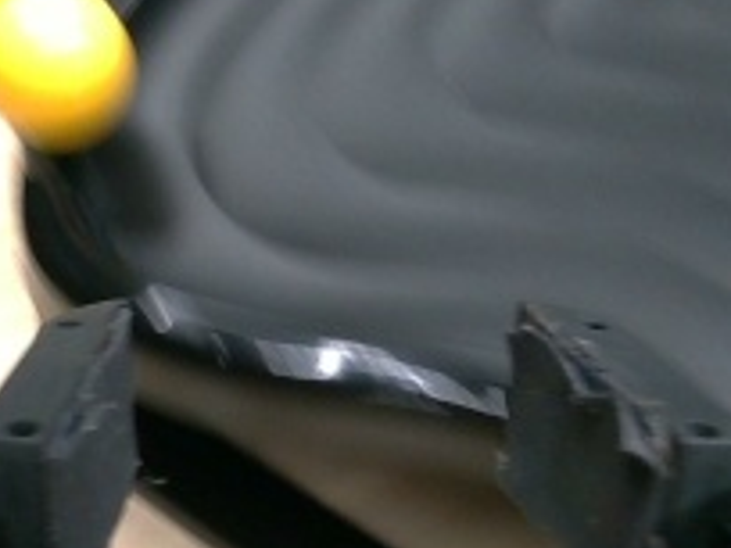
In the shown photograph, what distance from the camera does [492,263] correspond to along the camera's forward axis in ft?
0.605

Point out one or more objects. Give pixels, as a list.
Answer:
- yellow ball (48, 51)

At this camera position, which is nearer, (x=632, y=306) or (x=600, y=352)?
(x=600, y=352)

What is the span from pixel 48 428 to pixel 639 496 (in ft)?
0.188

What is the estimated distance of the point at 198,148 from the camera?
18.3 centimetres

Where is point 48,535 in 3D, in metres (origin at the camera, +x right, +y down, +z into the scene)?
(-0.029, 0.024, 0.067)

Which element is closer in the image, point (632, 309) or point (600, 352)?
point (600, 352)

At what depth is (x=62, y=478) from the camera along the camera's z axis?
69 millimetres

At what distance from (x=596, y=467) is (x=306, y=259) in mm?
100

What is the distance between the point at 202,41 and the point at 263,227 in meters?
0.055

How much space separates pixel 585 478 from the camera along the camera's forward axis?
0.087m

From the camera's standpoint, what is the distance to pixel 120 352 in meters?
0.091

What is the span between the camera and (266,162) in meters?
0.184

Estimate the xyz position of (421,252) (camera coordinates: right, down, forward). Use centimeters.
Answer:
(1.2, -0.5, 18.2)

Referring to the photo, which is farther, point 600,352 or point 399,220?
point 399,220

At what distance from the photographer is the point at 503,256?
0.611 feet

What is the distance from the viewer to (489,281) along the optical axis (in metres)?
0.181
